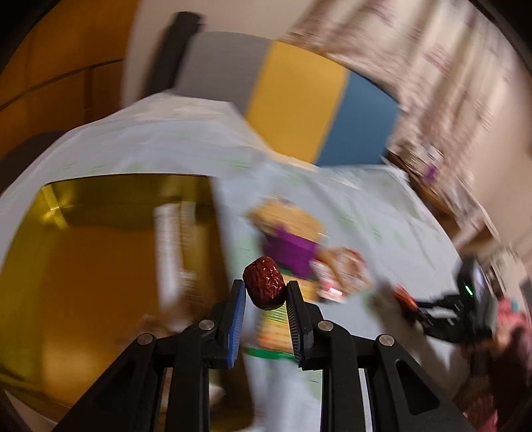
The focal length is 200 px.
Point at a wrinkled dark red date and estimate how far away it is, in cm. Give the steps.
Location: (263, 278)
Endpoints: (253, 261), (276, 308)
Size in the image = √((276 − 253)² + (308 − 261)²) = 52 px
Physical size ≈ 3.2 cm
Depth = focal length × physical size / size in the image = 200 × 3.2 / 52 = 12.3 cm
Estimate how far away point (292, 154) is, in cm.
94.9
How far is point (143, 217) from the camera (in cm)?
24.6
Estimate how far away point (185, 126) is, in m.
0.456
